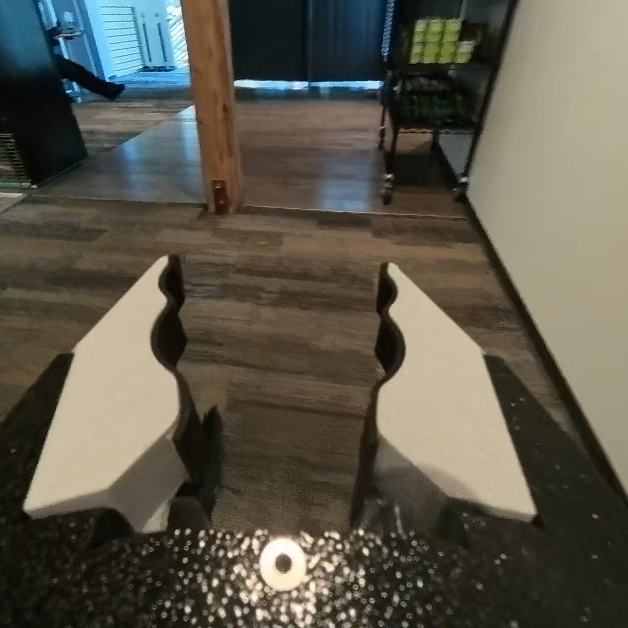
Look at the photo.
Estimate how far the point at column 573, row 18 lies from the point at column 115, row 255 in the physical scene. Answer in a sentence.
The segment joining the point at column 115, row 255 and the point at column 573, row 18 has a length of 209 centimetres.
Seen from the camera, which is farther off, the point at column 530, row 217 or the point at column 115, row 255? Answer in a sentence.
Comparing how far the point at column 530, row 217 and the point at column 115, row 255 are from the camera, the farther is the point at column 115, row 255.
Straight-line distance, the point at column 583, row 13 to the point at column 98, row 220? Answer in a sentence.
The straight-line distance between the point at column 583, row 13 and the point at column 98, row 220 is 237 centimetres.
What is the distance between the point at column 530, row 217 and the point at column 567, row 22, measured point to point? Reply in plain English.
Straight-line distance, the point at column 530, row 217 to the point at column 567, row 22: 67 centimetres.
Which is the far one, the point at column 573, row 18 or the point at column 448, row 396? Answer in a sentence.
As for the point at column 573, row 18 and the point at column 448, row 396, the farther away is the point at column 573, row 18.
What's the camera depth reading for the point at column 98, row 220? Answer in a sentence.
Relative to the camera, the point at column 98, row 220 sits at a depth of 215 centimetres.
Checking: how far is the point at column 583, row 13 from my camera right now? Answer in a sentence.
The picture puts the point at column 583, row 13 at a depth of 130 centimetres.
